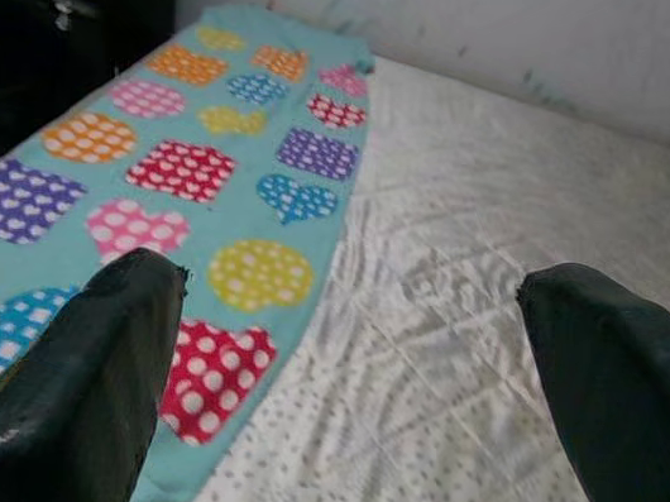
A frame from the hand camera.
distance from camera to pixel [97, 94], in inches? I'd say 34.2 inches.
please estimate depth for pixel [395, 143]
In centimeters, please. Depth: 102.0 centimeters.
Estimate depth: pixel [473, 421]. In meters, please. I'd say 0.563 meters.
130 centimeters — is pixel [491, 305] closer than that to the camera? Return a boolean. True
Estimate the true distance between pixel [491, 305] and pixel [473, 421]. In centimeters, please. Roughly 20.1 centimeters in a straight line.
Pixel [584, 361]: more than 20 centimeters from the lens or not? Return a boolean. False
